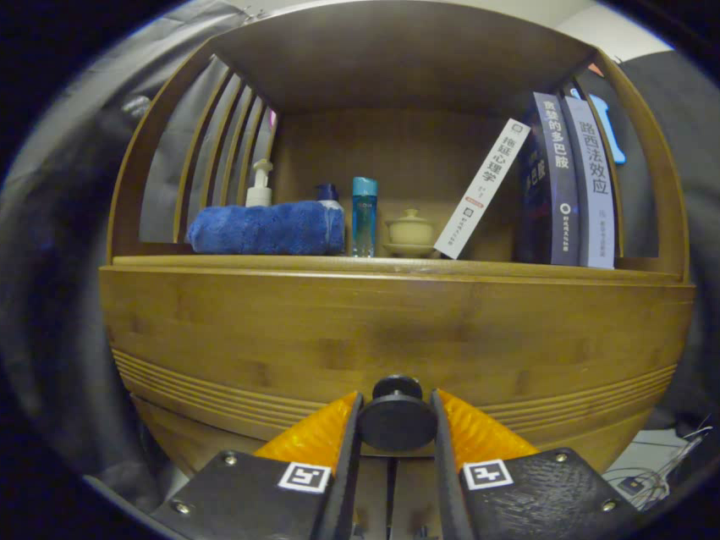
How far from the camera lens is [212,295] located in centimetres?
15.3

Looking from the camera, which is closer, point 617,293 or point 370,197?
point 617,293

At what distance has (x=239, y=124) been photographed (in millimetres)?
365

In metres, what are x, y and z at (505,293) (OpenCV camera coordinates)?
(0.077, 0.013, 0.132)

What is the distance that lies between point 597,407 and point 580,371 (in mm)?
54

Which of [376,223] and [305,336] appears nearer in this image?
[305,336]

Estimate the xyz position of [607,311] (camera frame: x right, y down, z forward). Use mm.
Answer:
(159, 28, 124)

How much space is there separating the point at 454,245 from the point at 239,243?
24.8 cm

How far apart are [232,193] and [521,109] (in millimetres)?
579

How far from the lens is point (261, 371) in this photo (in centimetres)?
15.2

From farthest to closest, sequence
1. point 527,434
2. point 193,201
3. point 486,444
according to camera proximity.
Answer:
point 193,201, point 527,434, point 486,444

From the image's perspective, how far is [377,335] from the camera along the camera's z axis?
5.58 inches

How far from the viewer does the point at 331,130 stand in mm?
513

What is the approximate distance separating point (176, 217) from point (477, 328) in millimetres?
347

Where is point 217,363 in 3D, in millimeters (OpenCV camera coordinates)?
(-98, 68, 157)

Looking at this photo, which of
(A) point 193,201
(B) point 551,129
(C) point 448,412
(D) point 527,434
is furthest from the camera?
(A) point 193,201

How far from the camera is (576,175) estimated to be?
22.4 cm

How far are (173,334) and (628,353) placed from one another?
33.3cm

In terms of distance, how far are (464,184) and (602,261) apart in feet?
1.103

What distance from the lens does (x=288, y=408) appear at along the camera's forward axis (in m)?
0.151

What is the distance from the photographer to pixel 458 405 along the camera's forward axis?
0.376 ft

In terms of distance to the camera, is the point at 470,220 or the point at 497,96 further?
the point at 497,96

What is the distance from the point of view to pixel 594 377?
125 millimetres
